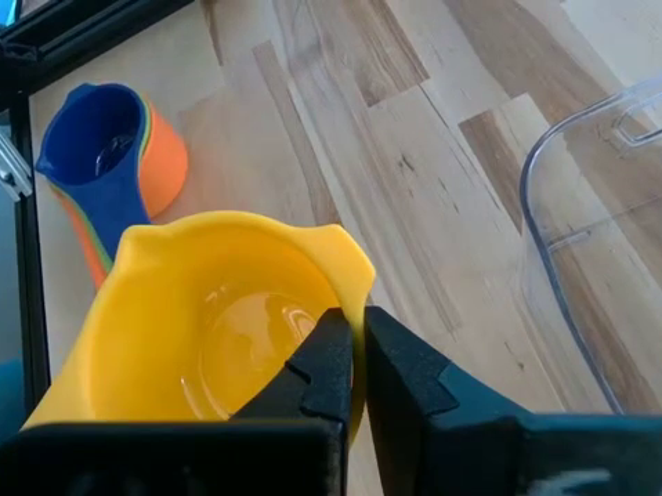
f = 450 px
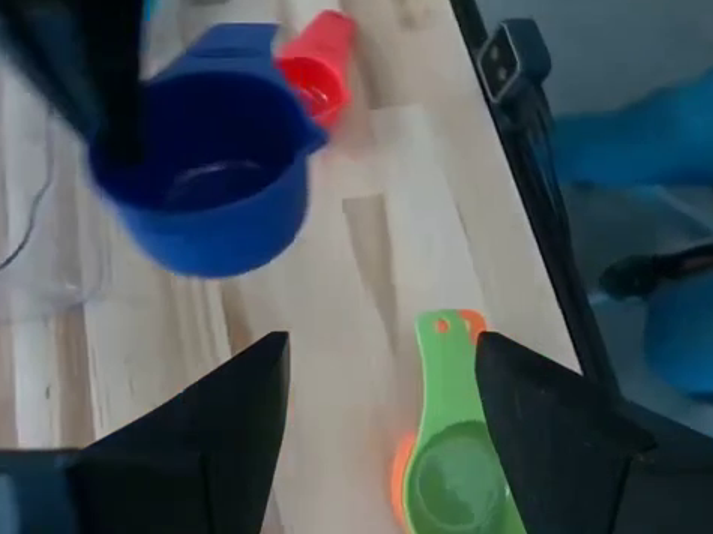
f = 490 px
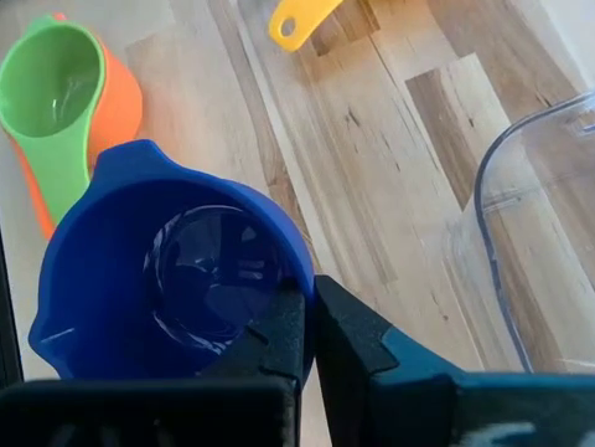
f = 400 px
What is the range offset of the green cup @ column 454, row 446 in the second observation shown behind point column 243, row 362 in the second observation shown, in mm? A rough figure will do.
182 mm
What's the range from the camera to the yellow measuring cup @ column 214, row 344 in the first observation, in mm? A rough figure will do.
136 mm
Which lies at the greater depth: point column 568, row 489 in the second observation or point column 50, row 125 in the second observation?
point column 50, row 125 in the second observation
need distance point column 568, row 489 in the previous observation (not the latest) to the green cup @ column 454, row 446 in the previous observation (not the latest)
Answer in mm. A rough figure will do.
208 mm
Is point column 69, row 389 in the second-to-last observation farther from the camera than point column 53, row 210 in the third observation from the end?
no
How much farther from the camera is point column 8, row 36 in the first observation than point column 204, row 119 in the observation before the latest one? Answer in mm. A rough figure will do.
206 mm
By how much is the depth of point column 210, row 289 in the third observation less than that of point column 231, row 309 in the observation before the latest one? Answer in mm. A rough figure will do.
181 mm
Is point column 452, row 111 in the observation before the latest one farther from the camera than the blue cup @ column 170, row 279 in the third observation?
yes
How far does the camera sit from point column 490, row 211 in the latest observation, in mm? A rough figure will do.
235 mm
